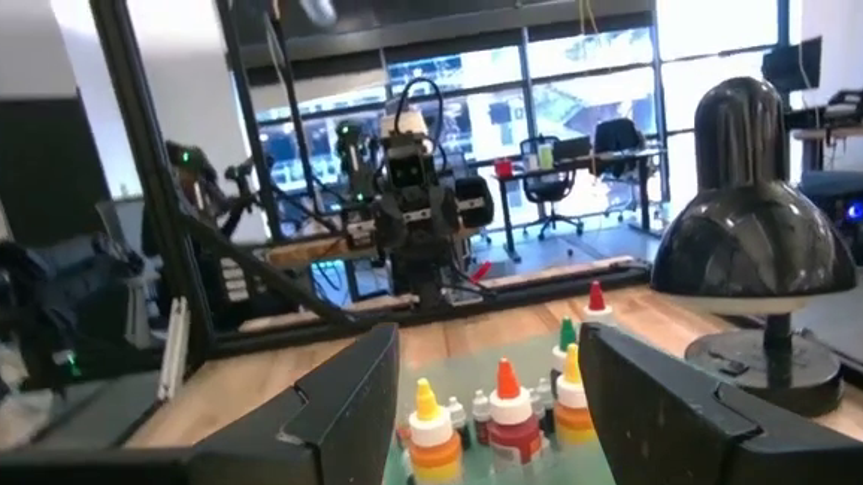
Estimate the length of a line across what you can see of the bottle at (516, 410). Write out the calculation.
True size ≈ 2.6 cm
Edges: (492, 417), (531, 406)
Apparent size = √((531 - 492)² + (417 - 406)²) = 41 px
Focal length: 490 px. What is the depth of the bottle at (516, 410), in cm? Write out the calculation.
Depth = focal length · true size / apparent size = 490 · 2.6 / 41 = 31.1 cm
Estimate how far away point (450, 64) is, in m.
4.080
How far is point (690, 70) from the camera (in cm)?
418.3
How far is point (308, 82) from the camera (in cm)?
382.9
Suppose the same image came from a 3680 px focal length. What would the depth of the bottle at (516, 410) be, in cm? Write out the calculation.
Depth = focal length · true size / apparent size = 3680 · 2.6 / 41 = 233.4 cm
